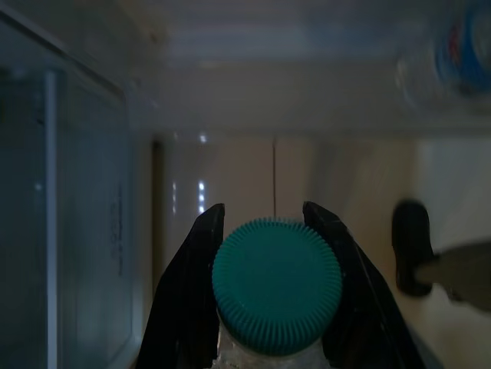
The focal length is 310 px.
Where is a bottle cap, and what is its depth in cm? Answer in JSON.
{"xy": [276, 287], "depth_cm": 6.6}
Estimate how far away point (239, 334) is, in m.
0.064
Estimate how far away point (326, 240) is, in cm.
8.2
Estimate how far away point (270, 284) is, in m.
0.067
